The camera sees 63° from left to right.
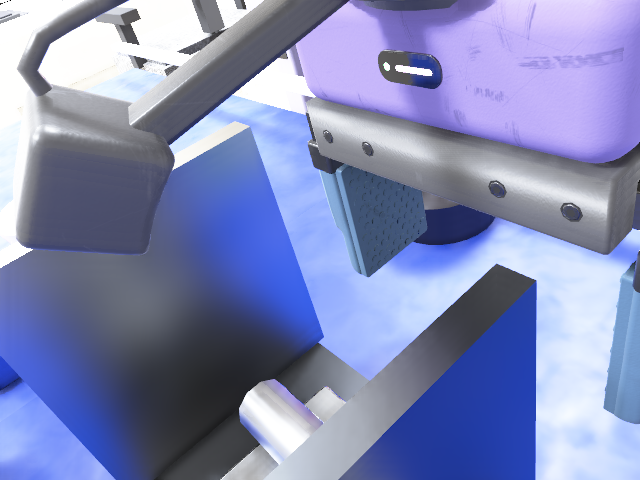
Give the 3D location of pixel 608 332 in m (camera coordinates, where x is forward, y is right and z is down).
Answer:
(0.315, 0.174, 0.056)

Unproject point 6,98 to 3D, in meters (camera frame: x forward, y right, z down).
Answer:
(2.898, -1.737, -0.784)

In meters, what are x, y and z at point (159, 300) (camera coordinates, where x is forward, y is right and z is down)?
(0.232, -0.071, 0.027)

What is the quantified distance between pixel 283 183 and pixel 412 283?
21.7 centimetres

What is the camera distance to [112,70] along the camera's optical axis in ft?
10.470

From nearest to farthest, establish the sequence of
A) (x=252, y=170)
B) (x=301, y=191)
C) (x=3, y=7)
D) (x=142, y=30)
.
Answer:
(x=252, y=170), (x=301, y=191), (x=3, y=7), (x=142, y=30)

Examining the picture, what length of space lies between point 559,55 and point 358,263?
131 mm

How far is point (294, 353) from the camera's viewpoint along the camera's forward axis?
301 millimetres

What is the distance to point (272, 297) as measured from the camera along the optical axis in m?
0.275

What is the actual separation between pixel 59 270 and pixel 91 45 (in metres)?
3.345

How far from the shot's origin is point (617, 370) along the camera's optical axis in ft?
0.444

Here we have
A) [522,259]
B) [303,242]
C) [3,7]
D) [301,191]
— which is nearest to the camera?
[522,259]

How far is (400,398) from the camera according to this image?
127 mm

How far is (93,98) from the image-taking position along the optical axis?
99 millimetres

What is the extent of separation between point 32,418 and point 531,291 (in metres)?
0.367

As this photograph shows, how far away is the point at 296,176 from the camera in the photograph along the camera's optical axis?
1.832ft

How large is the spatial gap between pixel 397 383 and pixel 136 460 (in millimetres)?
178

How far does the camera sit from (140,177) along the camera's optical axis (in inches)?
3.64

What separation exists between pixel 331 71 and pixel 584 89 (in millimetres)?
70

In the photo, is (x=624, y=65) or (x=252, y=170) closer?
(x=624, y=65)

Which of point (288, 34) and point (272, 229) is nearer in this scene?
point (288, 34)

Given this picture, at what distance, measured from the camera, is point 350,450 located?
120 mm

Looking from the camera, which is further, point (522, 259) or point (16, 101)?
point (16, 101)
